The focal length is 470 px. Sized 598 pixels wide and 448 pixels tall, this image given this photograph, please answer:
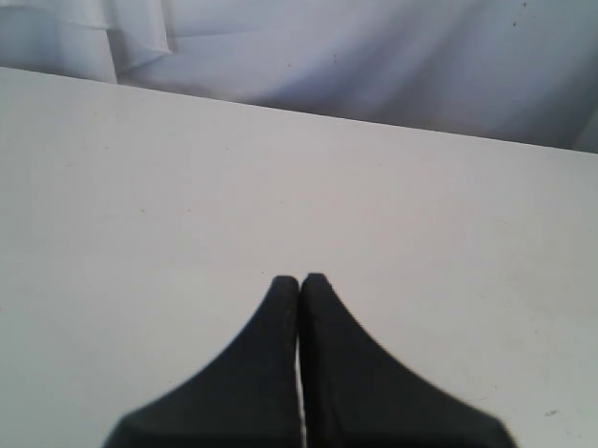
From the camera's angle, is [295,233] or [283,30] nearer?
[295,233]

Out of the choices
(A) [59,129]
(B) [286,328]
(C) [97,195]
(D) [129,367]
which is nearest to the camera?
(B) [286,328]

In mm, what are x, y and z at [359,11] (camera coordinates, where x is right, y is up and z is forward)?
(91, 322, 703)

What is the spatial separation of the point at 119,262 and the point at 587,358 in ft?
1.210

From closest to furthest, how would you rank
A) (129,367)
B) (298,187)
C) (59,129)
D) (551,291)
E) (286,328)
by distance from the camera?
(286,328) < (129,367) < (551,291) < (298,187) < (59,129)

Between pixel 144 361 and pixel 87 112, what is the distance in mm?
404

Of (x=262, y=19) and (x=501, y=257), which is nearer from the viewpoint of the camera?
(x=501, y=257)

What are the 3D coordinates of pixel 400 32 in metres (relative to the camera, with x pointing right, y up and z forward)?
(0.157, 0.297, 0.722)

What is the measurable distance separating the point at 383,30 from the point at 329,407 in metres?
0.740

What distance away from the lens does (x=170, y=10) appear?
73.9 cm

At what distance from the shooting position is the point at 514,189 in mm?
557

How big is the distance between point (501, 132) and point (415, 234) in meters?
0.448

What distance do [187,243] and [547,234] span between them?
1.181 feet

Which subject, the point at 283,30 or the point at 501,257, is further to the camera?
the point at 283,30

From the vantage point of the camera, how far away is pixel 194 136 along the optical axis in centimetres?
57.5

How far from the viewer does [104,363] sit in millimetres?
309

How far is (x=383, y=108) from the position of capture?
0.793 metres

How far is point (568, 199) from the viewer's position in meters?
0.552

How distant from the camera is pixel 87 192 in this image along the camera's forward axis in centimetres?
45.8

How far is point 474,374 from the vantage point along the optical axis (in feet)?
1.105

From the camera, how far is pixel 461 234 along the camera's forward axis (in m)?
0.470

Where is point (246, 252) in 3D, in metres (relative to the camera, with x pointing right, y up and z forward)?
(-0.046, -0.025, 0.412)

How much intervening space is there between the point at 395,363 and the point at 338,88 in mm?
739
